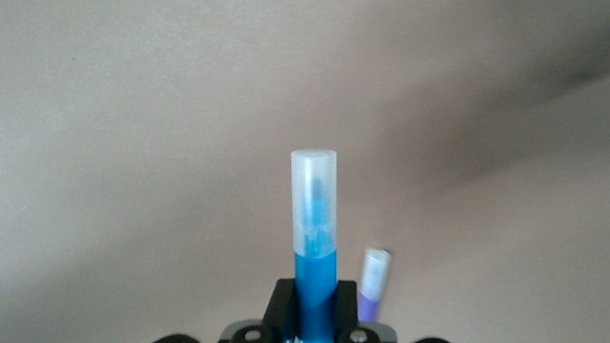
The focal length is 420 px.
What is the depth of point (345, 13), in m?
0.246
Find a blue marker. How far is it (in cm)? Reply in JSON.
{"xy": [314, 166], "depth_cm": 13.9}
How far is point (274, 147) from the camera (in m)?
0.282
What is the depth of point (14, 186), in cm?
31.4
